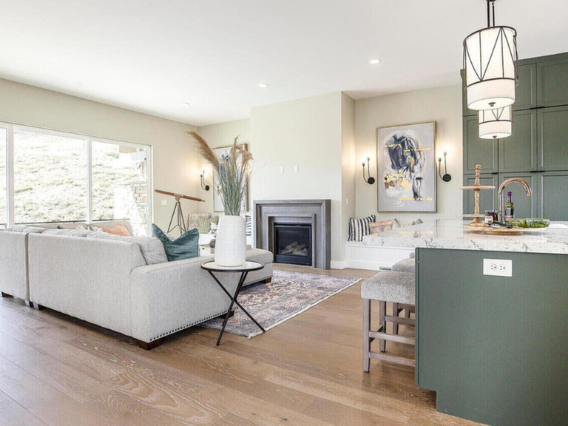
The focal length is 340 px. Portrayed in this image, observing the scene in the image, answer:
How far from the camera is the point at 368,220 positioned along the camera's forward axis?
17.6ft

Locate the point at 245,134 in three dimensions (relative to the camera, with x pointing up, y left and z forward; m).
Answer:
(1.64, 0.78, 7.13)

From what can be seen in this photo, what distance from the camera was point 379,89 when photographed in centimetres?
509

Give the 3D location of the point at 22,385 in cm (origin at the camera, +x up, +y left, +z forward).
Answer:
(-99, 149, 216)

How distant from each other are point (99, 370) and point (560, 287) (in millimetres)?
2606

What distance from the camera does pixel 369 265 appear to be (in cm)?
529

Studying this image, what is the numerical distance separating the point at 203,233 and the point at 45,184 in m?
2.71

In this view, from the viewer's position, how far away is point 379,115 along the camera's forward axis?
5497mm

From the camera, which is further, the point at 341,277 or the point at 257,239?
the point at 257,239

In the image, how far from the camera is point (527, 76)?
3.74 m

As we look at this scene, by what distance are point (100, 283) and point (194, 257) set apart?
716 millimetres

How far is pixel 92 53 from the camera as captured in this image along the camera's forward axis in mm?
4054

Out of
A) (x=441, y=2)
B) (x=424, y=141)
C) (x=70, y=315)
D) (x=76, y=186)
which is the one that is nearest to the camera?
(x=441, y=2)

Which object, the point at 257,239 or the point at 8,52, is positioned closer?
the point at 8,52

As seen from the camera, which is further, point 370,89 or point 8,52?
point 370,89

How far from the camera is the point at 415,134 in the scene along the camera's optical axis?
5.11m

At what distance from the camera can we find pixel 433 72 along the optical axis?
430 centimetres

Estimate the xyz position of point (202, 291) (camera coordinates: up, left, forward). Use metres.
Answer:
(-0.64, 0.66, 2.89)

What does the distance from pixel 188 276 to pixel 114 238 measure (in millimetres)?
700

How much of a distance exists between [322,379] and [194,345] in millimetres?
1078

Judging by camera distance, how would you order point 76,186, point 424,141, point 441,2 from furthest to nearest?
point 76,186
point 424,141
point 441,2

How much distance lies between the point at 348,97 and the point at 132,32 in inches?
129

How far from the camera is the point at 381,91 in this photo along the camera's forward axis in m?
5.20
